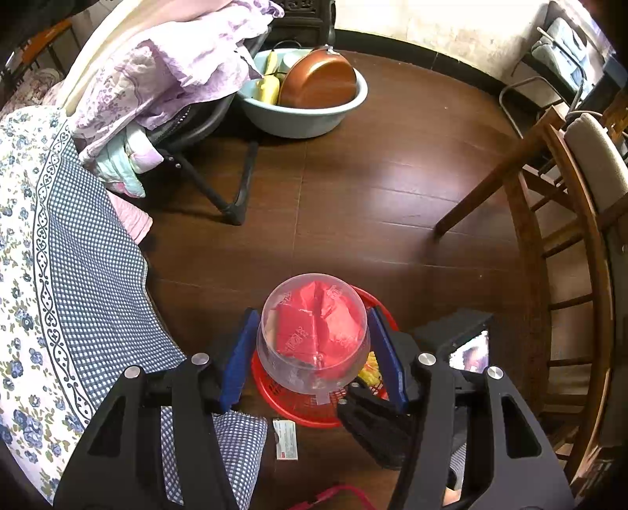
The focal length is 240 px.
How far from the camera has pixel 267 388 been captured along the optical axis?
281 mm

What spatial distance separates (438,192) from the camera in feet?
2.027

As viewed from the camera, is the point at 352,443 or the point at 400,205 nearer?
the point at 352,443

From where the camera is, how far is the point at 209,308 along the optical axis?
1.574ft

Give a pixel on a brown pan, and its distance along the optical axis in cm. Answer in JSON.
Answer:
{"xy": [306, 94], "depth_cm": 49.8}

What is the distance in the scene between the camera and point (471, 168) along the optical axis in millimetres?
670

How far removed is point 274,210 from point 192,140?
0.944ft

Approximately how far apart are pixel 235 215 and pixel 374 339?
0.470 m

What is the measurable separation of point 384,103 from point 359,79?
228 millimetres

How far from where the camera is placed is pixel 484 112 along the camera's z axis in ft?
2.715

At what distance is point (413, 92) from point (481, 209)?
0.573m

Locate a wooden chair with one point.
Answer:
(557, 220)

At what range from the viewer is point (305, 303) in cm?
9.2

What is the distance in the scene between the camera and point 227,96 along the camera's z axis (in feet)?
1.043

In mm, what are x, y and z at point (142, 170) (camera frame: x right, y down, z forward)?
(-254, -120, 277)

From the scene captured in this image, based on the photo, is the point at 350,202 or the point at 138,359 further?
the point at 350,202

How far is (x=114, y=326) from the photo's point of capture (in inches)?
8.00

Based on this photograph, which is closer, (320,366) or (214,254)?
(320,366)

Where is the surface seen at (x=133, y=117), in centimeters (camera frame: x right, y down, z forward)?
(-22.6, -16.7, 20.3)

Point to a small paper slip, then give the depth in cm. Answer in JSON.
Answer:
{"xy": [285, 439], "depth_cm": 38.3}
